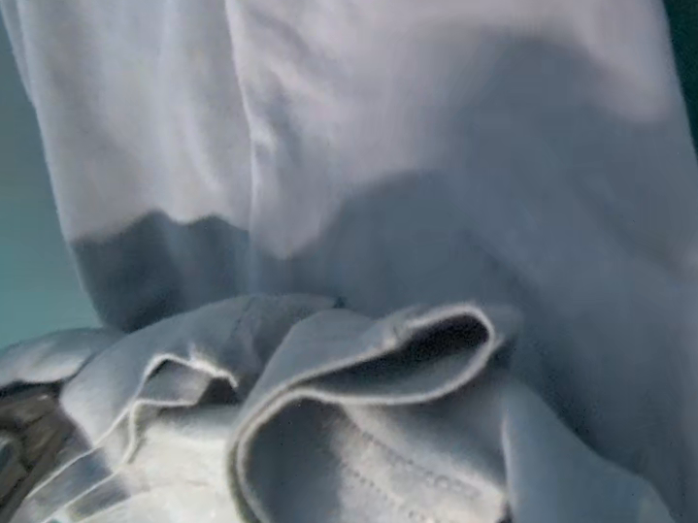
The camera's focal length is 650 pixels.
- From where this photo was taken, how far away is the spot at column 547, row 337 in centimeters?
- The spot at column 547, row 337 has a depth from the camera of 13.7 centimetres.
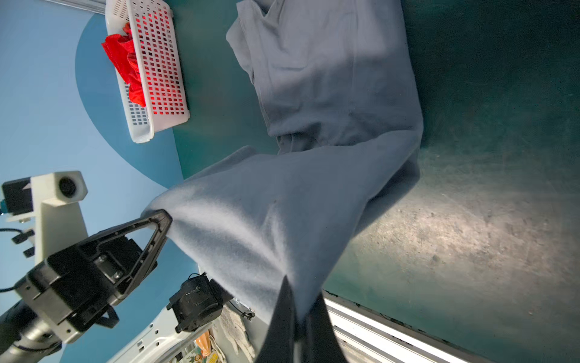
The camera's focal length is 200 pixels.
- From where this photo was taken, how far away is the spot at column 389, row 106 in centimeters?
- The spot at column 389, row 106 has a depth from the camera of 20.0 centimetres.
